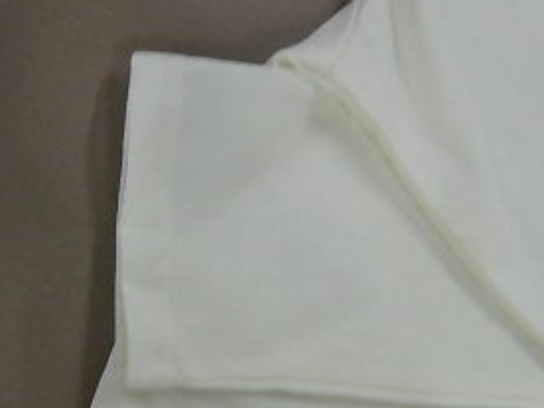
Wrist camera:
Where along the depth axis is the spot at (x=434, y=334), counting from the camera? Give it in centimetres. 32.0 centimetres
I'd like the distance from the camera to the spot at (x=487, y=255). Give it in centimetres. 32.7 centimetres
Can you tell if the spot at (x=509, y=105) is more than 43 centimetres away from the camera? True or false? False
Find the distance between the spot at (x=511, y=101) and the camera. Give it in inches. 13.5 inches
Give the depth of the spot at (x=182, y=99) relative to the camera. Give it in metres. 0.314 metres
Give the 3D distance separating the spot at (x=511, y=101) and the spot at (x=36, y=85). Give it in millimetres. 172 millimetres
